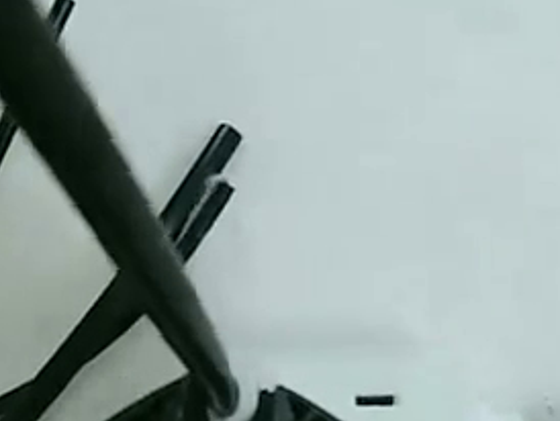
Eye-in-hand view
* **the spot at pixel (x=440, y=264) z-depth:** 0.175 m
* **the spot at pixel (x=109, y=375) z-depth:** 0.171 m
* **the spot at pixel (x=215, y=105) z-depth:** 0.185 m
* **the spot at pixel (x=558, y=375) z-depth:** 0.168 m
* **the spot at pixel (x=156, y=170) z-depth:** 0.182 m
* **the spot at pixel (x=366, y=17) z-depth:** 0.188 m
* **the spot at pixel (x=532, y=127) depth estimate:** 0.181 m
